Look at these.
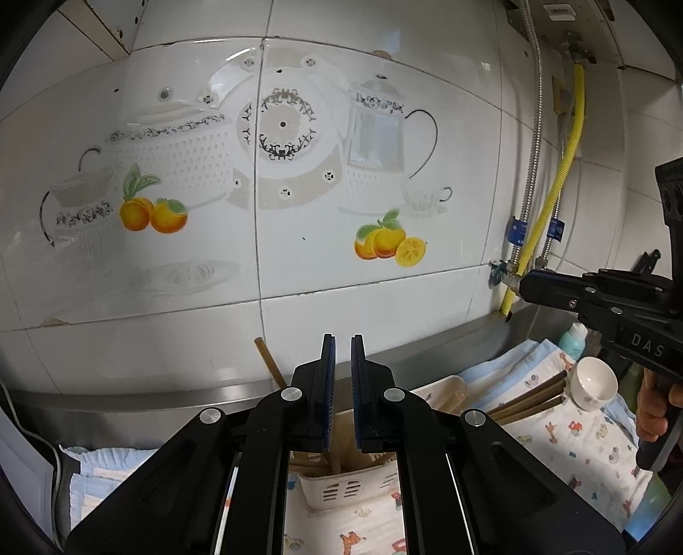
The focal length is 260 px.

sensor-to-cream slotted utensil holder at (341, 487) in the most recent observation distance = 0.18 metres
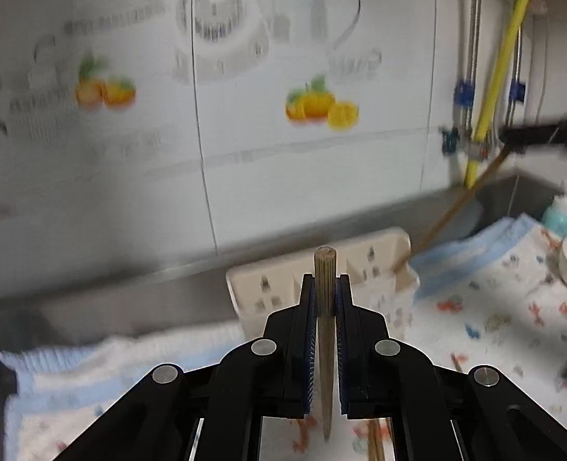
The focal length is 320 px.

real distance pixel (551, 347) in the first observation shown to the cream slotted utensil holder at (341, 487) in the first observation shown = 0.50 metres
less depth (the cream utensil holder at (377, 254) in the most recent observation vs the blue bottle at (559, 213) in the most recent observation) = the cream utensil holder
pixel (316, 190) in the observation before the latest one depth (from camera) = 0.23 metres
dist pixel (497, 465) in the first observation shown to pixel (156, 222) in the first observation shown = 0.26 metres
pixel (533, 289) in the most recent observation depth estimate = 0.41 metres
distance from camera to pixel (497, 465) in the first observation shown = 0.05 metres
